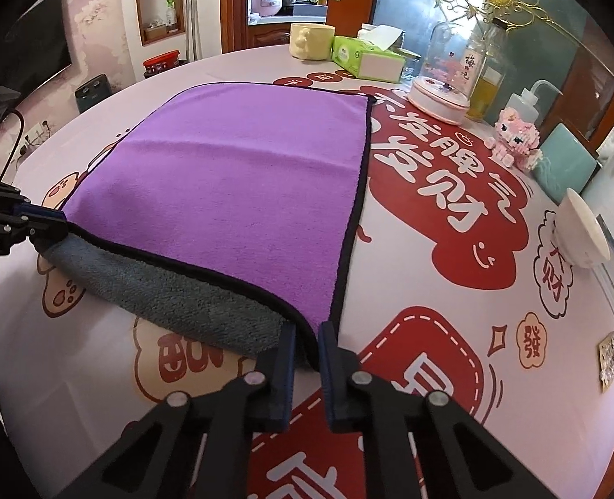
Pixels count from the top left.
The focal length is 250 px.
Tell me how far into the scene the spot at column 486, row 417 sits, measured from the camera. Answer in centimetres.
about 11.3 centimeters
the depth at the spot at column 436, row 238 (centimetres)?
about 19.0 centimeters
Range to the spot at column 95, row 339 (centimetres)?
about 12.0 centimeters
What's the depth to the spot at column 424, row 100 (centimetres)?
about 31.7 centimeters
